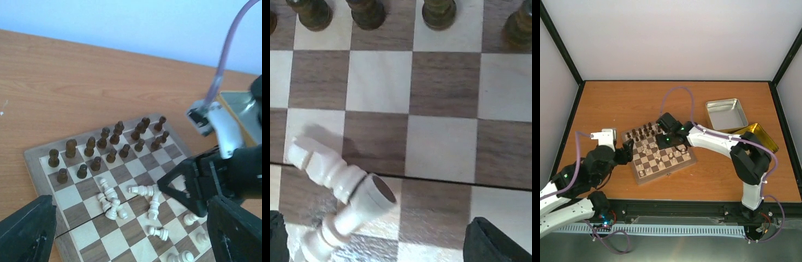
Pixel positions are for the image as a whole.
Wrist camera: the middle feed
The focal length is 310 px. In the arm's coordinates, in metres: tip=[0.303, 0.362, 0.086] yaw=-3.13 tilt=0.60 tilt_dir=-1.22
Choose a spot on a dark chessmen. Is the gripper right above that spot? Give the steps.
Dark chessmen: pixel (363, 4)
Spot straight below the gripper: (398, 205)
Gap right in the image ≈ -0.011 m
Gap up in the image ≈ 0.083 m
Image right, in the arm's axes = (cos(yaw), sin(yaw)) = (cos(-3.13), sin(-3.13)) = (-1.000, -0.012)
Image up, in the arm's axes = (-sin(yaw), cos(yaw)) = (0.012, -1.000)
Move = gap right · image right + gap up · image up = -0.011 · (-1.000, -0.012) + 0.083 · (0.012, -1.000) = (0.012, -0.083) m
Target = tip + move = (0.303, 0.362) + (0.012, -0.083) = (0.315, 0.279) m
Length of the move = √(0.012² + (-0.083)²) = 0.084 m
Lined up (within 0.02 m)? 0.084 ≥ 0.02, so no
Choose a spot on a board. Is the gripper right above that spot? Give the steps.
Board: pixel (453, 147)
Spot straight below the gripper: (398, 205)
Gap right in the image ≈ 0.023 m
Gap up in the image ≈ 0.024 m
Image right, in the arm's axes = (cos(yaw), sin(yaw)) = (cos(-3.13), sin(-3.13)) = (-1.000, -0.012)
Image up, in the arm's axes = (-sin(yaw), cos(yaw)) = (0.012, -1.000)
Move = gap right · image right + gap up · image up = 0.023 · (-1.000, -0.012) + 0.024 · (0.012, -1.000) = (-0.023, -0.024) m
Target = tip + move = (0.303, 0.362) + (-0.023, -0.024) = (0.280, 0.338) m
Length of the move = √((-0.023)² + (-0.024)²) = 0.033 m
Lined up (within 0.02 m)? 0.033 ≥ 0.02, so no
